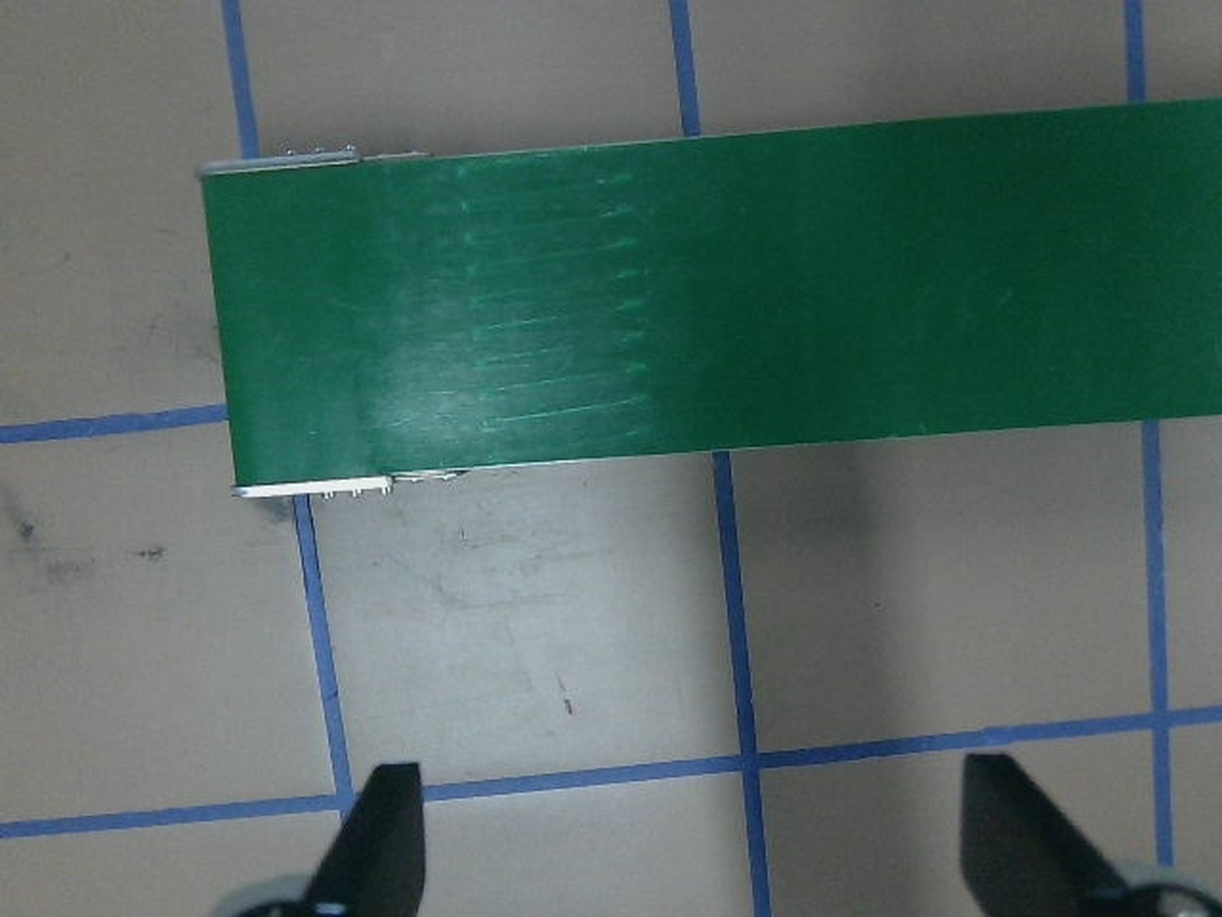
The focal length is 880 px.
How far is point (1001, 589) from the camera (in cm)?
50.8
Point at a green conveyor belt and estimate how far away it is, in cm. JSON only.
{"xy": [995, 272], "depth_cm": 42.5}
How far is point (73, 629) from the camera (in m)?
0.517
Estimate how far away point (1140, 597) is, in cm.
50.8
